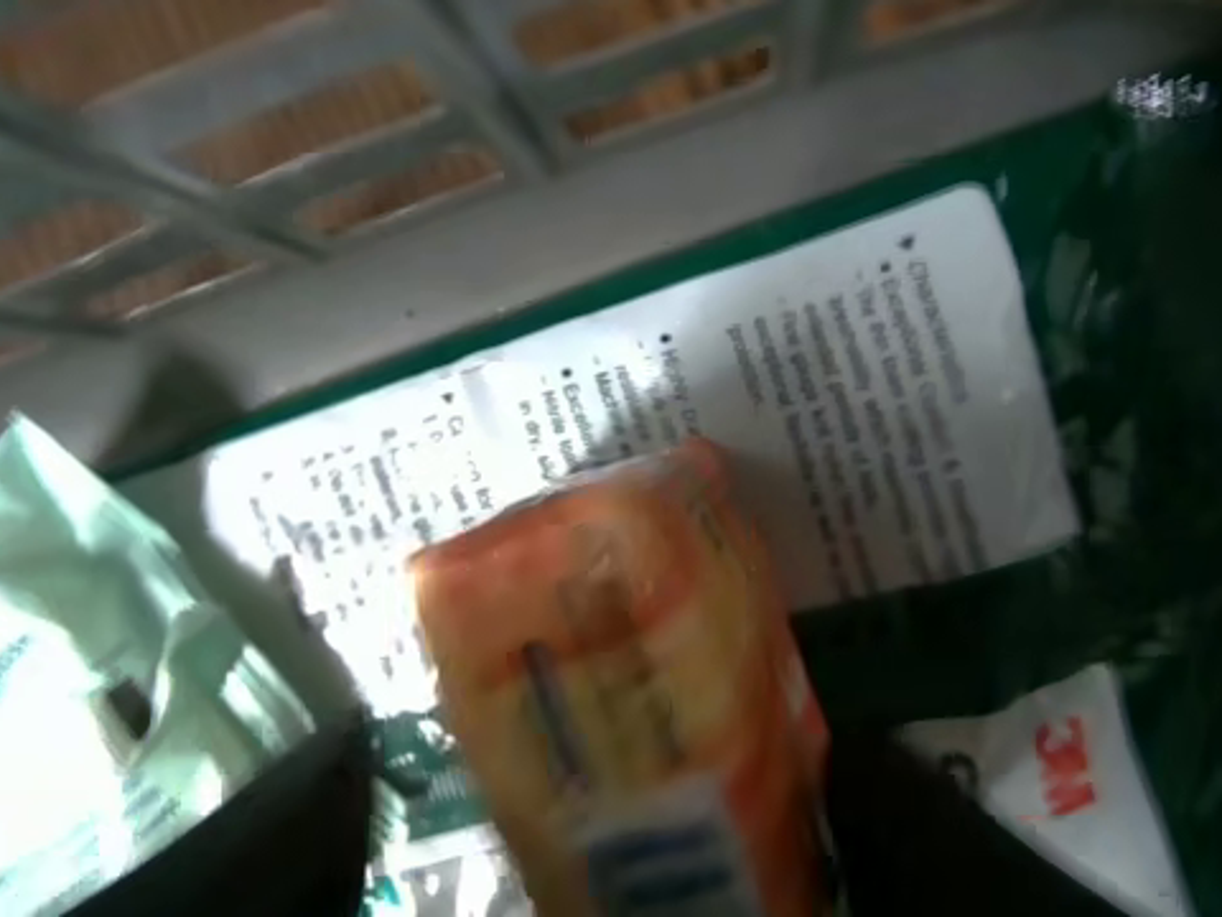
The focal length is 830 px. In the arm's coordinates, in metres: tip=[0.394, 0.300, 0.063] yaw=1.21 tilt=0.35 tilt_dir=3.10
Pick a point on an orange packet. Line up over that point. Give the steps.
Orange packet: pixel (627, 666)
Spot straight below the gripper: (586, 752)
Offset right in the picture ≈ 0.007 m
Offset up in the picture ≈ 0.020 m
Picture right, in the arm's axes = (cos(yaw), sin(yaw)) = (cos(1.21), sin(1.21)) = (0.353, 0.936)
Picture up, in the arm's axes = (-sin(yaw), cos(yaw)) = (-0.936, 0.353)
Move = offset right × picture right + offset up × picture up = 0.007 × (0.353, 0.936) + 0.020 × (-0.936, 0.353) = (-0.016, 0.014) m
Target = tip + move = (0.394, 0.300) + (-0.016, 0.014) = (0.378, 0.314) m
Distance to move = √((-0.016)² + 0.014²) = 0.021 m
Lined up to begin with (within 0.02 m)? 0.021 ≥ 0.02, so no
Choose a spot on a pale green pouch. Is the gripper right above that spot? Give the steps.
Pale green pouch: pixel (3, 666)
Spot straight below the gripper: (586, 752)
Offset right in the picture ≈ -0.085 m
Offset up in the picture ≈ 0.001 m
Picture right, in the arm's axes = (cos(yaw), sin(yaw)) = (cos(1.21), sin(1.21)) = (0.353, 0.936)
Picture up, in the arm's axes = (-sin(yaw), cos(yaw)) = (-0.936, 0.353)
Move = offset right × picture right + offset up × picture up = -0.085 × (0.353, 0.936) + 0.001 × (-0.936, 0.353) = (-0.031, -0.079) m
Target = tip + move = (0.394, 0.300) + (-0.031, -0.079) = (0.363, 0.221) m
Distance to move = √((-0.031)² + (-0.079)²) = 0.085 m
Lined up (within 0.02 m)? 0.085 ≥ 0.02, so no
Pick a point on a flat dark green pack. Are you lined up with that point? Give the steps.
Flat dark green pack: pixel (843, 383)
Spot straight below the gripper: (586, 752)
Offset right in the picture ≈ 0.032 m
Offset up in the picture ≈ 0.042 m
Picture right, in the arm's axes = (cos(yaw), sin(yaw)) = (cos(1.21), sin(1.21)) = (0.353, 0.936)
Picture up, in the arm's axes = (-sin(yaw), cos(yaw)) = (-0.936, 0.353)
Move = offset right × picture right + offset up × picture up = 0.032 × (0.353, 0.936) + 0.042 × (-0.936, 0.353) = (-0.028, 0.045) m
Target = tip + move = (0.394, 0.300) + (-0.028, 0.045) = (0.366, 0.345) m
Distance to move = √((-0.028)² + 0.045²) = 0.053 m
Lined up (within 0.02 m)? 0.053 ≥ 0.02, so no
